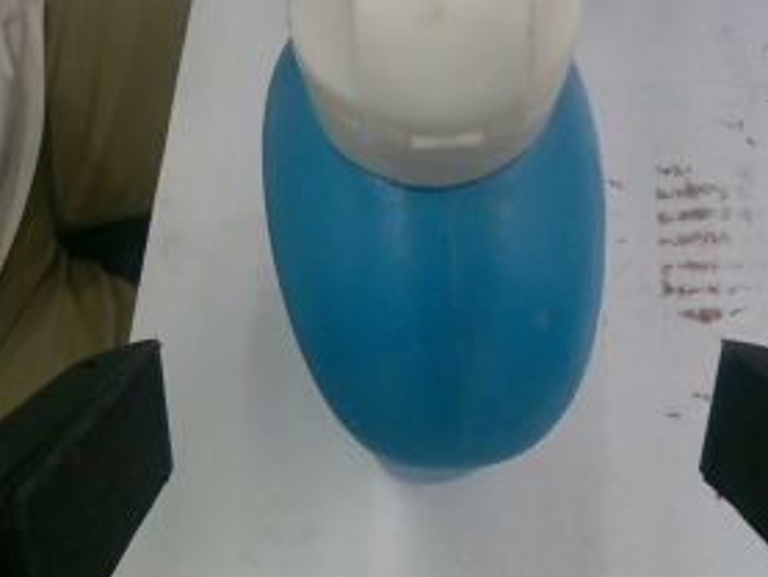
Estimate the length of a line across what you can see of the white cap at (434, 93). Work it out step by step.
Real size ≈ 2.8 cm
Edges: (310, 93), (553, 93)
Size in pixels = 553 - 310 = 243 px
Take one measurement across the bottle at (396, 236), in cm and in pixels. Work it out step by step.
Real size ≈ 4.9 cm
Edges: (272, 236), (603, 236)
Size in pixels = 603 - 272 = 331 px
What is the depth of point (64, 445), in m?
0.068
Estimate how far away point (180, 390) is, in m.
0.251
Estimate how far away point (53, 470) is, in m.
0.065
